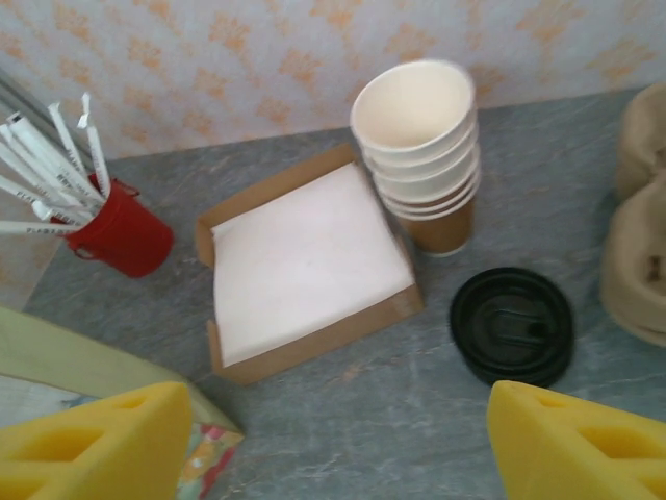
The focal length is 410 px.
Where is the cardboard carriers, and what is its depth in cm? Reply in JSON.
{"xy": [637, 260], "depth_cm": 27.3}
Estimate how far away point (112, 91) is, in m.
0.629
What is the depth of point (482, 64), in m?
0.468
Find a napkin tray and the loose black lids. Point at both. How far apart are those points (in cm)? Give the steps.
Napkin tray: pixel (302, 260), depth ≈ 44.6 cm
Loose black lids: pixel (511, 325), depth ≈ 32.4 cm
Offset across the image ≈ 18.4 cm
Depth offset = 44.6 − 32.4 = 12.2 cm
Total distance = √(offset across the image² + depth offset²) = √(18.4² + 12.2²) = 22.1 cm
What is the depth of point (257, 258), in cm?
46.8
